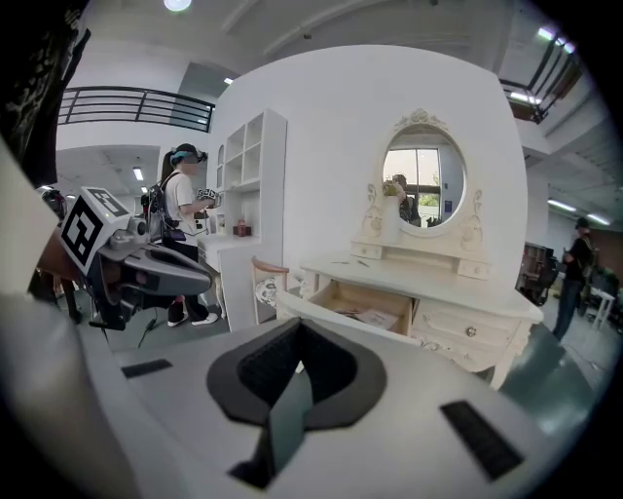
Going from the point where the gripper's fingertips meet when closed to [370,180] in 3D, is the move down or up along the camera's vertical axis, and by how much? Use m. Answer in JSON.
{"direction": "up", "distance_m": 0.474}

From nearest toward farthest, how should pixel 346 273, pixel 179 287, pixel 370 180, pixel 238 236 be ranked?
pixel 179 287 → pixel 346 273 → pixel 370 180 → pixel 238 236

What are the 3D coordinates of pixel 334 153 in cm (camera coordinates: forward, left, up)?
(91.1, -19.8, 67.4)

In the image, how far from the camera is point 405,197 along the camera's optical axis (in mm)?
680

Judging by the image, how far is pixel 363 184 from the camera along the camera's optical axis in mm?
835

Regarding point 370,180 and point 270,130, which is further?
point 270,130

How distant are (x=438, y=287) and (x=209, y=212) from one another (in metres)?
2.773

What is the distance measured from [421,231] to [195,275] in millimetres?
898

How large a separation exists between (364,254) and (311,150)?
0.880 m

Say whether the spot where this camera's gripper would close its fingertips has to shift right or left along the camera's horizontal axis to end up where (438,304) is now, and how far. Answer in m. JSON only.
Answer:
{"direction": "right", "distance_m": 0.421}

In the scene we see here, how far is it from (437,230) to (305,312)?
76.4cm

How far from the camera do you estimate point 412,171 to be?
64.8 centimetres

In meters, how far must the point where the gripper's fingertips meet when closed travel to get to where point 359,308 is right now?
0.510

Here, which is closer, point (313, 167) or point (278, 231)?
point (313, 167)

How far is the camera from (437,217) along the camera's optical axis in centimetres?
61.4

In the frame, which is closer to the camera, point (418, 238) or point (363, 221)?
point (418, 238)

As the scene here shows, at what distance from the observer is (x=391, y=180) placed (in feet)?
2.014

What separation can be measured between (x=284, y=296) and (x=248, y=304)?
2.779 ft

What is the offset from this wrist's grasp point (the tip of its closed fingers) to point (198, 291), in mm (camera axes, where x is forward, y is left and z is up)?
(47, 126, 2)

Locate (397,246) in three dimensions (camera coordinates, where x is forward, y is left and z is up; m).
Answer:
(0.666, -0.458, 0.019)

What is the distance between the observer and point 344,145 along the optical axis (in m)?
0.854

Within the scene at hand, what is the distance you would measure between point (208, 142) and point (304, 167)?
9.410 feet

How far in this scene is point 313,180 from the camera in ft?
3.443

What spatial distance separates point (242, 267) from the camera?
3.382 feet

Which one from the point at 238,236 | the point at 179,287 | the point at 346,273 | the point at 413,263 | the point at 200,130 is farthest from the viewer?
the point at 200,130

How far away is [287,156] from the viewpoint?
1163 mm

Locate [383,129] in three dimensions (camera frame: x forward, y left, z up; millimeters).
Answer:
(676, -462, 726)
